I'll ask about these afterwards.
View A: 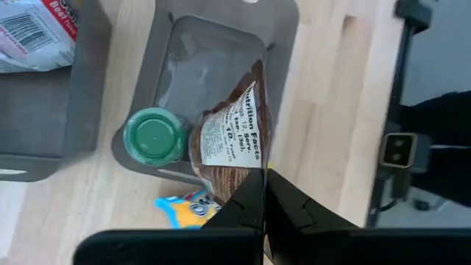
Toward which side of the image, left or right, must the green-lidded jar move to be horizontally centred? Right
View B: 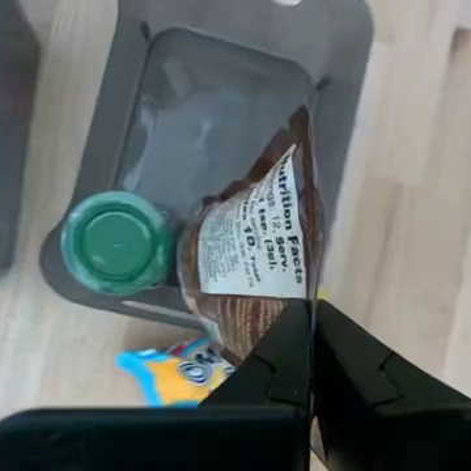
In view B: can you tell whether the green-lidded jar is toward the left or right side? Left
